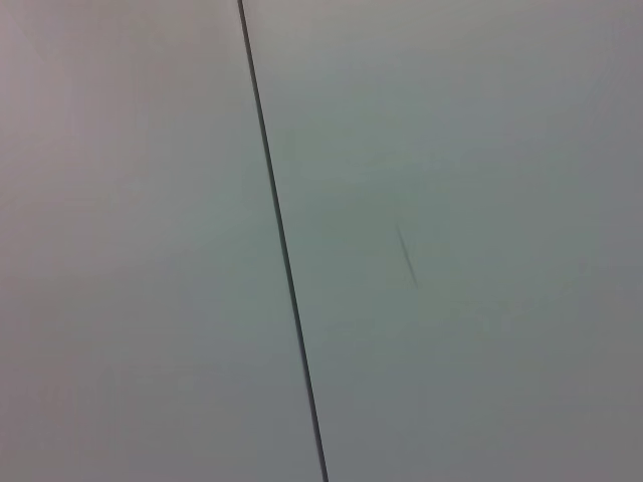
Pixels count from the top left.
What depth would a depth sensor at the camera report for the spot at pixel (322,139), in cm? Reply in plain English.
It's 43.8cm away.
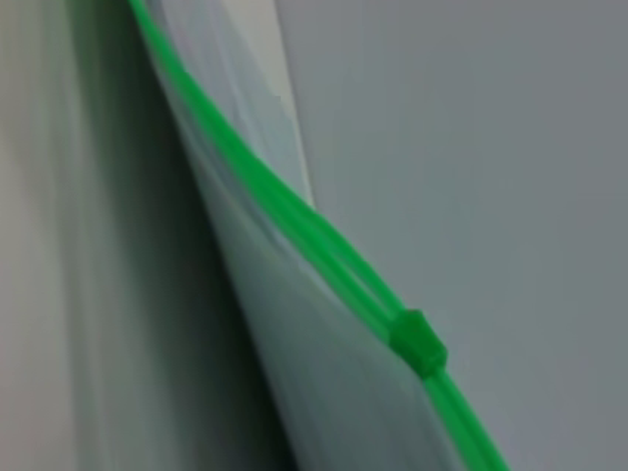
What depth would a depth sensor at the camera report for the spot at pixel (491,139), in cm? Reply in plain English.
It's 45.6cm away.
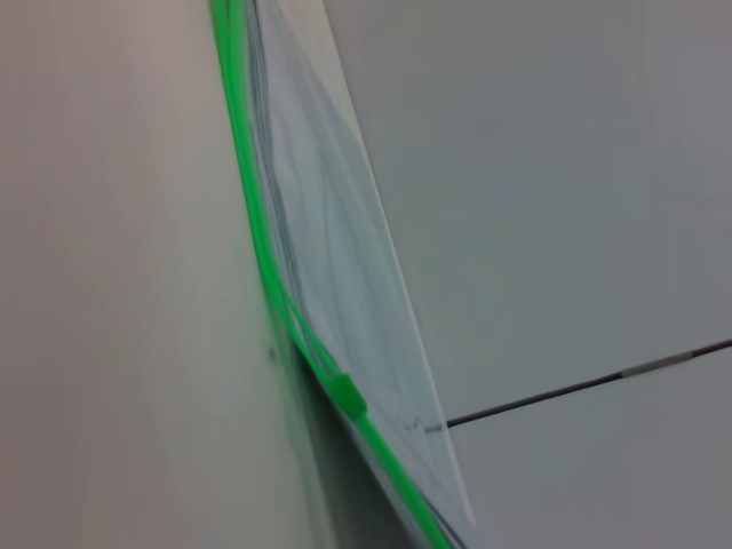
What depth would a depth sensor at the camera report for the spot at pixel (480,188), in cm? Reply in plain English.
It's 49.7cm away.
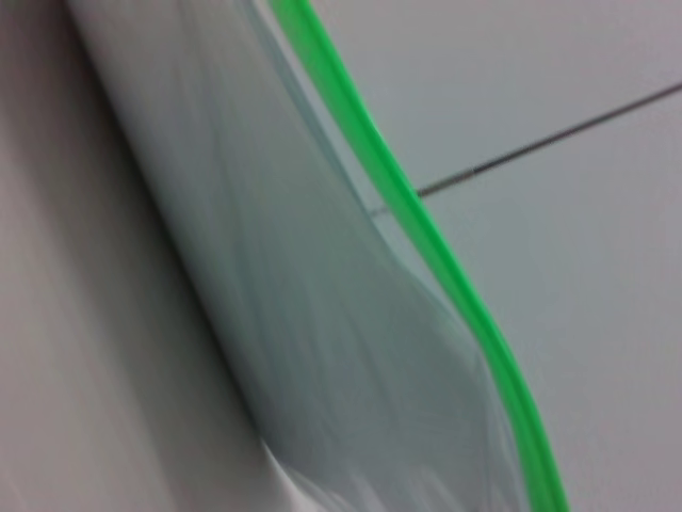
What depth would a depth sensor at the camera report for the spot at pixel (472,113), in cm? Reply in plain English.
It's 38.7cm away.
